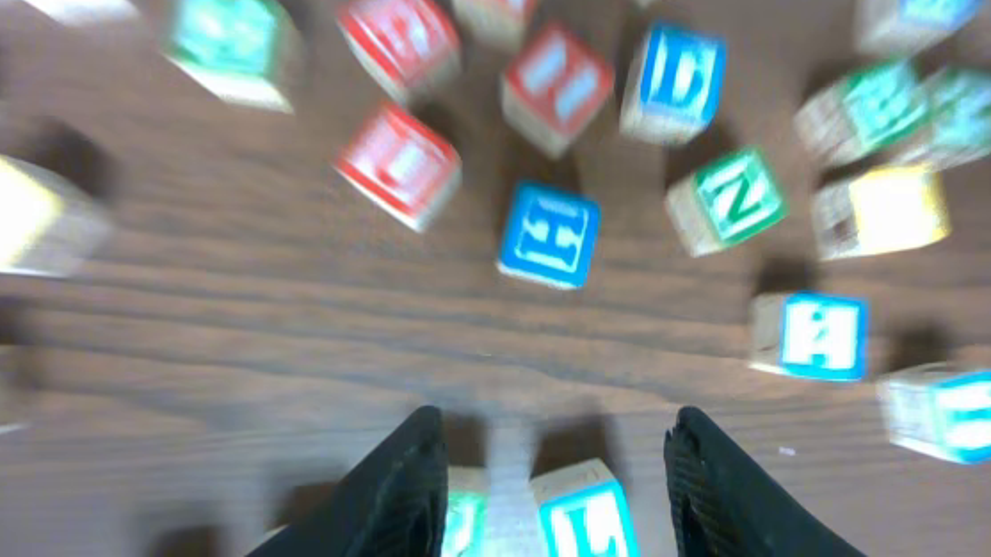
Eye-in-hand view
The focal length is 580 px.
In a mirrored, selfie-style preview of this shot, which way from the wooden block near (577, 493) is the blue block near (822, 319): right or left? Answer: left
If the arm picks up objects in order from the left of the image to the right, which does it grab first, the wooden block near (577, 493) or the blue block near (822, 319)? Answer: the wooden block
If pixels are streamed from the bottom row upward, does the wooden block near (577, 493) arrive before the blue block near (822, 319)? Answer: yes
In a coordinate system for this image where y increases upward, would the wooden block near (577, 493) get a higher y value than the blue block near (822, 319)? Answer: no
